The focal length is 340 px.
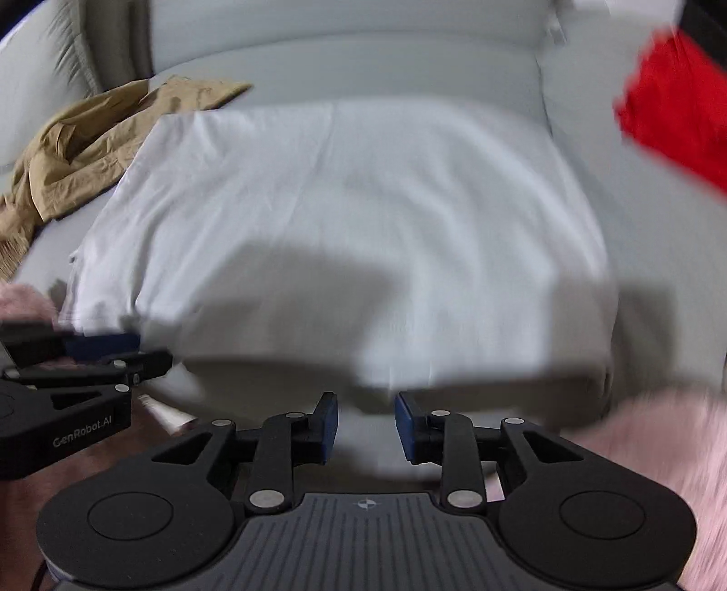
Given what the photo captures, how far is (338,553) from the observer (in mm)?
43

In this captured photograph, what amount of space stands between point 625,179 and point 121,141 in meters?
0.610

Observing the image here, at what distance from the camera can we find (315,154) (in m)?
0.260

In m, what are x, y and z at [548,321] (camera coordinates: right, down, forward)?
(0.101, 0.003, 0.169)

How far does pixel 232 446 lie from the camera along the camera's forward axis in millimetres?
79

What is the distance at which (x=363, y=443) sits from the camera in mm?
172

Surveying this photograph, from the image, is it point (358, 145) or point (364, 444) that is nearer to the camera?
point (364, 444)

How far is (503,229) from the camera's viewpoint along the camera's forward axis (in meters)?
0.191

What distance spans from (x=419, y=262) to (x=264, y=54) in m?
0.575

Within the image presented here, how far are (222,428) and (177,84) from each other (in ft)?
2.063

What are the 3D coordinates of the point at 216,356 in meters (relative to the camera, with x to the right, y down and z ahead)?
(-0.088, 0.023, 0.180)

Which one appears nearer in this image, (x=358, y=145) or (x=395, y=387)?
(x=395, y=387)

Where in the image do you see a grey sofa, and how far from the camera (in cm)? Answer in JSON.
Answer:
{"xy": [363, 68], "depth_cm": 37.8}

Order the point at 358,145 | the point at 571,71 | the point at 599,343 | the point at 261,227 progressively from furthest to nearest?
the point at 571,71
the point at 358,145
the point at 261,227
the point at 599,343

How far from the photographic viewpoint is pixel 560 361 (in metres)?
0.164

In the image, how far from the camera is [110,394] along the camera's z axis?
107 millimetres

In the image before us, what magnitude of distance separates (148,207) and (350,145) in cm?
18.1

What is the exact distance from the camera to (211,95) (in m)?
0.379
